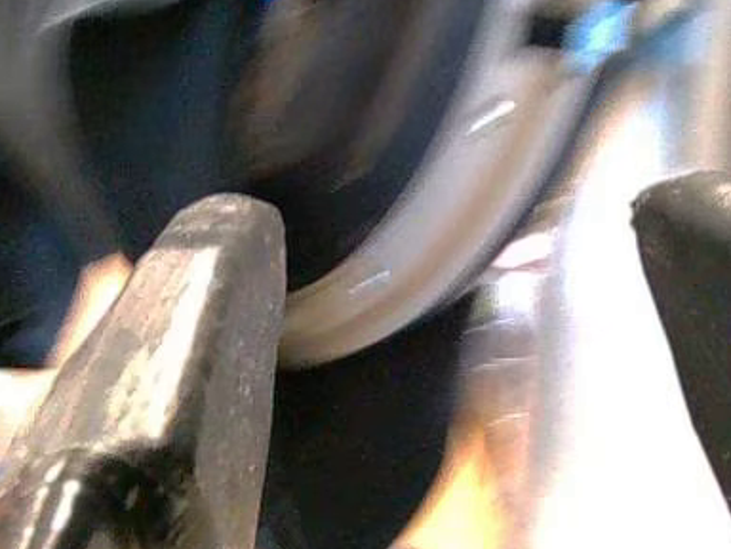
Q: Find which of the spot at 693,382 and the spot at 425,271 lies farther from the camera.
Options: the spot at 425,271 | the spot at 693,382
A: the spot at 425,271
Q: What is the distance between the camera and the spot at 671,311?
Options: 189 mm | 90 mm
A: 90 mm
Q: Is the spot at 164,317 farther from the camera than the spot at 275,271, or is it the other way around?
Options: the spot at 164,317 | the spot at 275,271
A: the spot at 275,271
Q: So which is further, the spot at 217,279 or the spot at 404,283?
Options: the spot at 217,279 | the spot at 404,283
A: the spot at 404,283
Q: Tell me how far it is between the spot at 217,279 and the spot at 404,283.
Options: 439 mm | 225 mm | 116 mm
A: 225 mm
